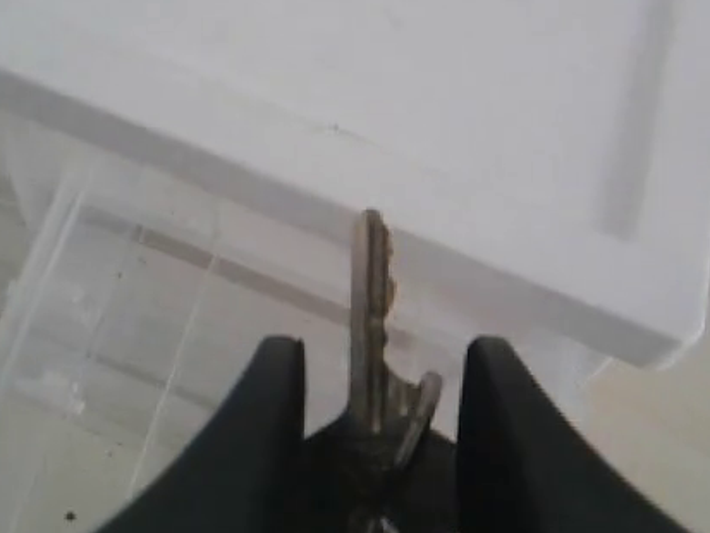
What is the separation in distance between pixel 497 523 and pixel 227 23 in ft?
0.55

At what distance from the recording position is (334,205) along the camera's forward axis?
0.20m

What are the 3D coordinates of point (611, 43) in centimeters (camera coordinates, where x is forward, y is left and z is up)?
(24.0, -7.5, 6.5)

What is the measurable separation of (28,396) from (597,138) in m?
0.29

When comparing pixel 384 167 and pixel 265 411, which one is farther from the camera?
pixel 384 167

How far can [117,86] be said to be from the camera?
0.675ft

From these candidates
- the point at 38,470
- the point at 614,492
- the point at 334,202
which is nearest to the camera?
the point at 614,492

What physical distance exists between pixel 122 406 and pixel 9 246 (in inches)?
4.00

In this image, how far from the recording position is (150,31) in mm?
218

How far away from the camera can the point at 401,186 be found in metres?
0.21

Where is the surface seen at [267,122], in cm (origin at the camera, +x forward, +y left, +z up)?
(20.8, 2.2, 3.6)

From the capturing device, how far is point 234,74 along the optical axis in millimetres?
216

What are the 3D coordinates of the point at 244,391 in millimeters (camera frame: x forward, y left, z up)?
(101, 13, -14)

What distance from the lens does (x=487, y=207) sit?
8.28 inches

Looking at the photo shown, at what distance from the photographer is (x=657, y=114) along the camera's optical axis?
229mm

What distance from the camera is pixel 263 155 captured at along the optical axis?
204 millimetres

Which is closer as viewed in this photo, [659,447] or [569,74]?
[569,74]

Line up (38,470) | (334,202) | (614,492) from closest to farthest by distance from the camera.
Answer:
1. (614,492)
2. (334,202)
3. (38,470)

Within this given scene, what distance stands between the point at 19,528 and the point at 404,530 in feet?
1.00

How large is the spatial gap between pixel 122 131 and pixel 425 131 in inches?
2.97

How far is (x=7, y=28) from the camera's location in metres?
0.21

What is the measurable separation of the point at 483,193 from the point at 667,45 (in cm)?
8.0

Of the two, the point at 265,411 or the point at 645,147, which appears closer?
the point at 265,411
